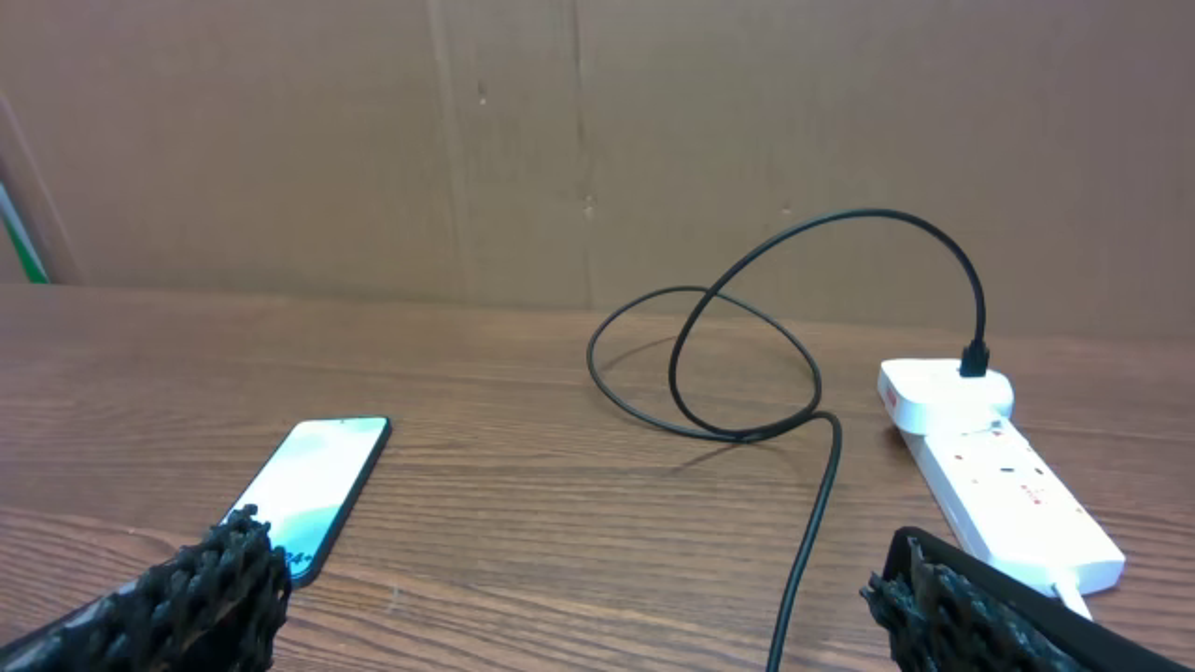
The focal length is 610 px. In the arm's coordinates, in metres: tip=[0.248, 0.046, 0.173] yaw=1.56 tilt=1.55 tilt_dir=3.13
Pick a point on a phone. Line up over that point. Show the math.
Phone: pixel (305, 488)
Where the gripper would land: below the image
Gap right in the image ≈ -0.197 m
Gap up in the image ≈ 0.238 m
Image right, in the arm's axes = (cos(yaw), sin(yaw)) = (cos(1.56), sin(1.56)) = (0.011, 1.000)
Image up, in the arm's axes = (-sin(yaw), cos(yaw)) = (-1.000, 0.011)
Move = gap right × image right + gap up × image up = -0.197 × (0.011, 1.000) + 0.238 × (-1.000, 0.011) = (-0.240, -0.194) m
New position = tip + move = (0.248, 0.046) + (-0.240, -0.194) = (0.008, -0.148) m
Length of the move = √((-0.240)² + (-0.194)²) = 0.309 m
Lined up before the move (within 0.02 m)? 0.309 ≥ 0.02, so no
